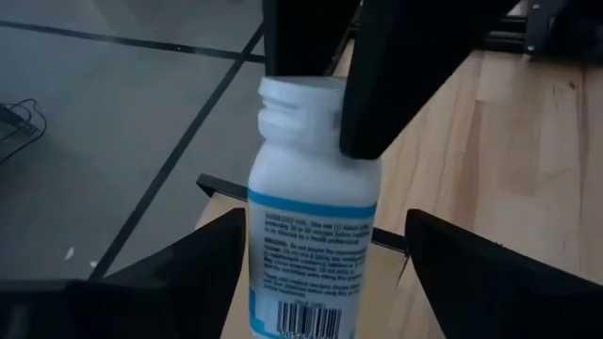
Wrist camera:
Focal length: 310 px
whats the distance gripper tips -> the white medicine bottle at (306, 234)
(in cm) Answer in a sentence.
Measured from the fingertips, the white medicine bottle is 3.3 cm away.
